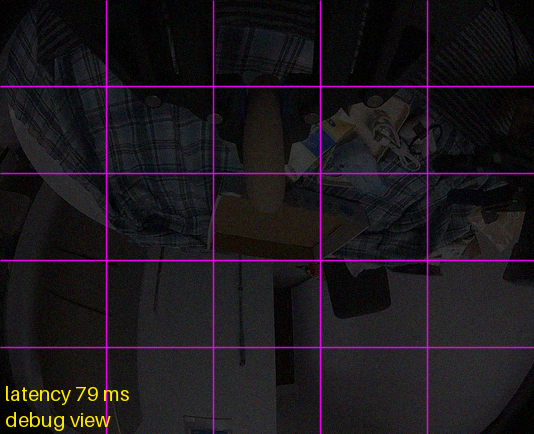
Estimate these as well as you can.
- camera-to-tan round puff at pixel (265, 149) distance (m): 0.08
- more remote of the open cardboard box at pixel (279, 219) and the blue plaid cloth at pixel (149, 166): open cardboard box
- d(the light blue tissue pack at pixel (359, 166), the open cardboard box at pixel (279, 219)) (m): 0.19
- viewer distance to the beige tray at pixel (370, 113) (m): 0.18
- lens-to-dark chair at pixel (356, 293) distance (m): 1.01
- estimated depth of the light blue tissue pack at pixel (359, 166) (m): 0.21
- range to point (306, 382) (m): 2.72
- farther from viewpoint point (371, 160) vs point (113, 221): point (113, 221)
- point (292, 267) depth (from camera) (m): 3.11
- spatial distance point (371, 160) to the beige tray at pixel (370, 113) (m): 0.05
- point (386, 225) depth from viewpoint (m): 0.39
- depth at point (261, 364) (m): 1.12
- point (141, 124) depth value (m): 0.19
